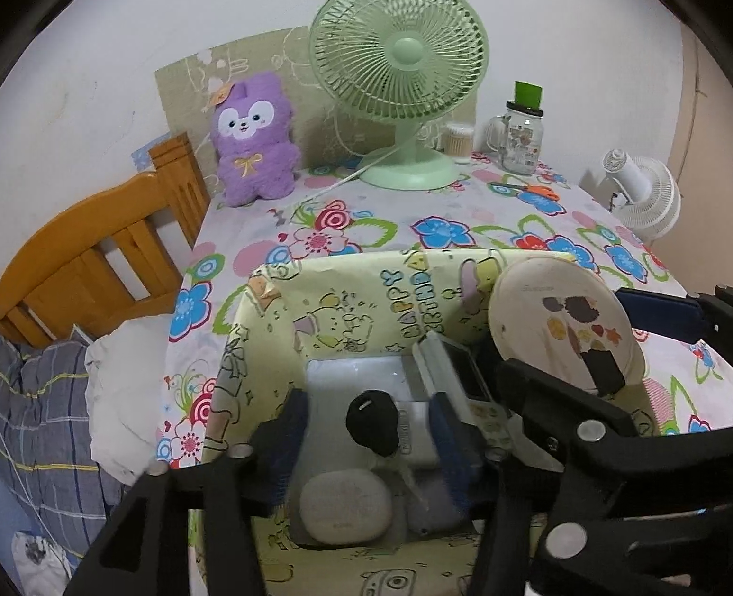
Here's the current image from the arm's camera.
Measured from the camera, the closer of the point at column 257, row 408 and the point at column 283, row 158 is the point at column 257, row 408.
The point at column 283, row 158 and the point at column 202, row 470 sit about 43.1 centimeters from each other.
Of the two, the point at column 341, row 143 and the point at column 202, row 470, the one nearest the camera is the point at column 202, row 470.
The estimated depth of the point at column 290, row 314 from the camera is 17.2 centimeters.
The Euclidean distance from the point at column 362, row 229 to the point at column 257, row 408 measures 26.4 centimeters.
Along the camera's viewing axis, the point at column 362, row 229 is 34.4 centimeters out.
